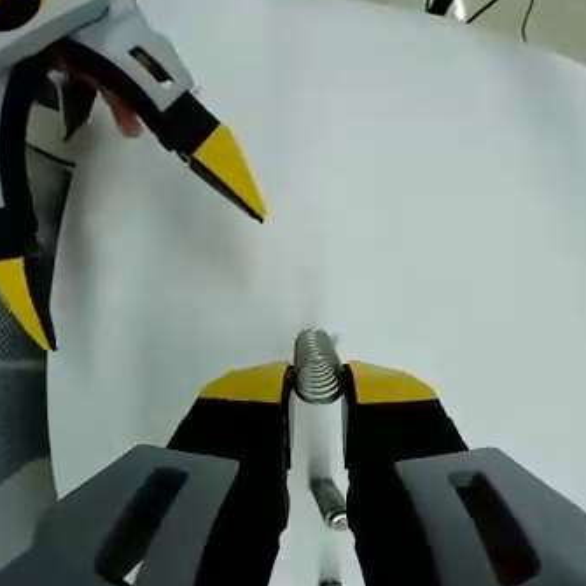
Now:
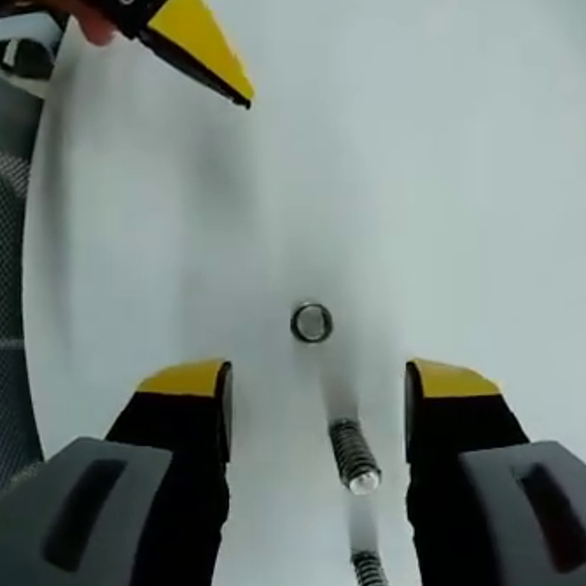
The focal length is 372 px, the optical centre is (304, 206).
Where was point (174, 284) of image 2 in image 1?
[188, 356]
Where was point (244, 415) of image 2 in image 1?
hidden
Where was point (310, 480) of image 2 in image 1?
[288, 515]
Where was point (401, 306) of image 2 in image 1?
hidden
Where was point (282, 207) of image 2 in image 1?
[282, 303]
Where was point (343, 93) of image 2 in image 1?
[339, 210]
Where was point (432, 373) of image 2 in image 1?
on the gripper
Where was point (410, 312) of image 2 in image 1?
hidden
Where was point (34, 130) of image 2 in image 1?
[56, 191]
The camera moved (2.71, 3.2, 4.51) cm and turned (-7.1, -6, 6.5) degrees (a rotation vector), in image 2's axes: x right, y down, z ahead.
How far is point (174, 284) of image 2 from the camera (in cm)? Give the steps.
Same point in image 1: (188, 356)
Lens distortion: too large to triangulate
Estimated depth ≈ 17.8 cm
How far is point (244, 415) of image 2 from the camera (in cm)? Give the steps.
Same point in image 1: hidden, so can't triangulate
Estimated depth ≈ 16.1 cm
